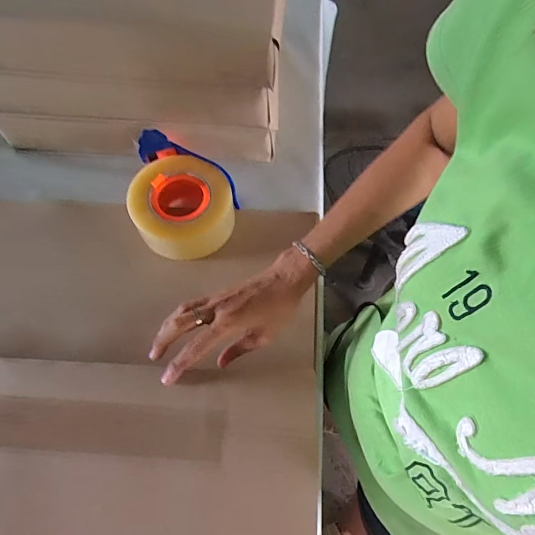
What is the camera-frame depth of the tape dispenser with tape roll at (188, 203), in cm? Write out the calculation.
Edge pixels: (165, 134), (165, 258)
True span across the line of sight ≈ 16.6 cm
Span in the image = 258 − 134 = 124 px
Focal length ≈ 390 px
Depth = focal length × true span / span in the image = 390 × 16.6 / 124 = 52.2 cm
